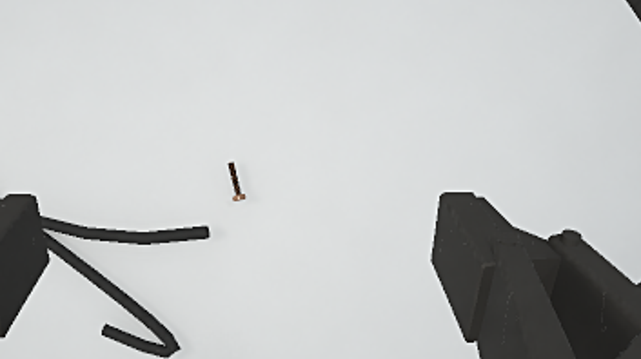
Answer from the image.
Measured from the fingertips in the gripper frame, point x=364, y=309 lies 0.048 meters to the right, 0.082 meters down and 0.075 meters forward.
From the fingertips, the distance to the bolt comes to 0.107 meters.
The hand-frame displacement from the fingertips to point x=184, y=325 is 0.031 meters to the left, 0.093 meters down and 0.078 meters forward.
